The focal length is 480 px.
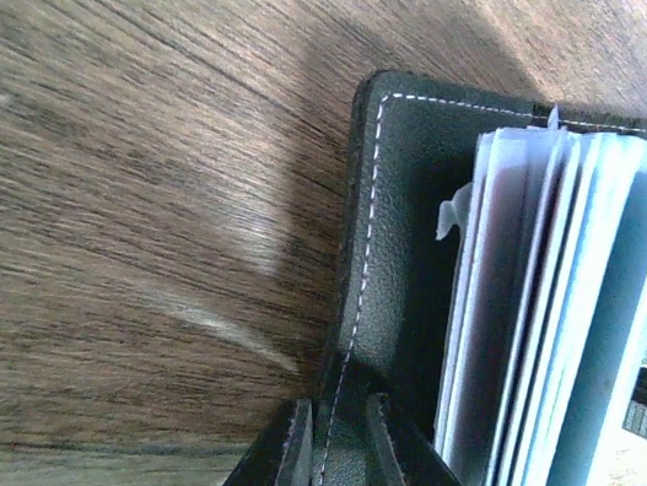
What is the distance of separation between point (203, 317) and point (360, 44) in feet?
0.174

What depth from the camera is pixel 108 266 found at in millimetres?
69

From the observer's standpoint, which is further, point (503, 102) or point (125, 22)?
point (503, 102)

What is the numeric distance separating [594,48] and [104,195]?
119 millimetres

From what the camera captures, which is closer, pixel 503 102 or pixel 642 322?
pixel 642 322

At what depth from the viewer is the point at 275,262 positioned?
0.277 feet

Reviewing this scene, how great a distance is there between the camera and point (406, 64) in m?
0.089

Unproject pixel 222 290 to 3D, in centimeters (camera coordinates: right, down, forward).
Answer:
(-1.7, 0.8, 8.0)

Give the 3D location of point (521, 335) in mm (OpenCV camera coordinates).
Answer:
(31, 15, 74)

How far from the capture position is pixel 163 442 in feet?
0.268

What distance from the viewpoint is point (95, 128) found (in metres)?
0.064

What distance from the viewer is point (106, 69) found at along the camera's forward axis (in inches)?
2.47

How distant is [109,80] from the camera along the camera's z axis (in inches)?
2.49

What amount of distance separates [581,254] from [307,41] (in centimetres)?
5.2

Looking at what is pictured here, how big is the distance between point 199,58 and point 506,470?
80mm

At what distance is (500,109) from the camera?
0.318 ft

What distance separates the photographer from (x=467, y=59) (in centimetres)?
9.7

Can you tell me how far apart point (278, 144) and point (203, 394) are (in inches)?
1.76

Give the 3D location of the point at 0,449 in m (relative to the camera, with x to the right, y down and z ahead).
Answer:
(-0.046, 0.029, 0.068)

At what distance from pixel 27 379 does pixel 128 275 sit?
0.77 inches
